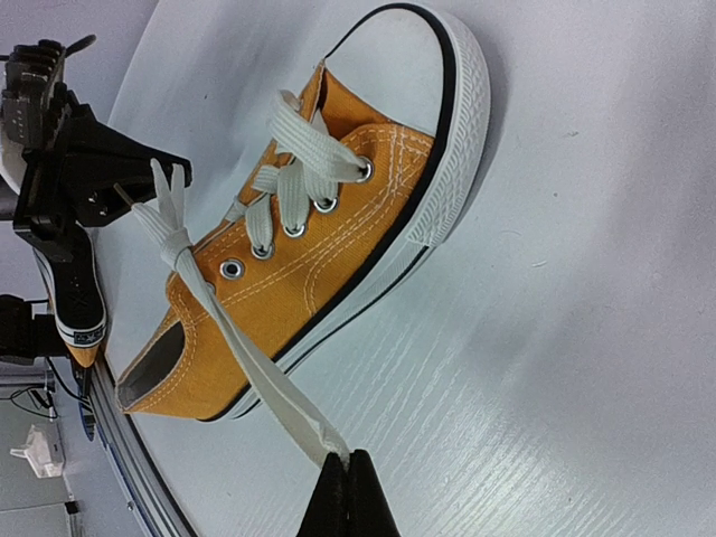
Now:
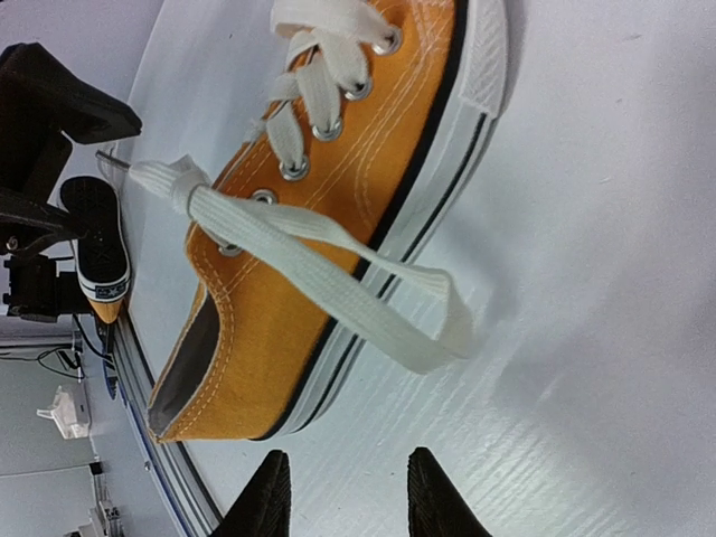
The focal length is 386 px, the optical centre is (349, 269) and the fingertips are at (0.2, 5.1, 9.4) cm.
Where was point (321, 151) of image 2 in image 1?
[286, 243]
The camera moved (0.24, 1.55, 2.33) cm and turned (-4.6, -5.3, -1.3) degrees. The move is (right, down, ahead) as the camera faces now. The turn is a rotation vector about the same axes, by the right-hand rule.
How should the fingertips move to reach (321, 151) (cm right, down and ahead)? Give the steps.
Match in image 1: (286, 243)
Lens distortion: small
Without the rotation = (286, 243) rotated by (4.6, 5.3, 1.3) degrees = (323, 211)
Shift in y = 211 − 151 = 60 px
Pixels from centre = 211 − 269 = -58 px
Depth = (focal length × move down − pixels from centre × move ahead) ÷ shift = (386 × 1.55 − (-58) × 2.33) ÷ 60 = (598.3 − (-135.14)) ÷ 60 = 733.44 ÷ 60 = 12.2 cm
Right of the camera = (x − centre x) × depth ÷ focal length = (321 − 349) × 12.2 ÷ 386 = -0.9 cm
Down from the camera = (y − centre y) × depth ÷ focal length = (151 − 269) × 12.2 ÷ 386 = -3.7 cm
Offset = (right, down, depth) − fingertips = (-0.9, -3.7, 12.2) − (0.2, 5.1, 9.4) = (-1.1, -8.8, 2.8) cm
Would the fingertips close on that exact spot? no
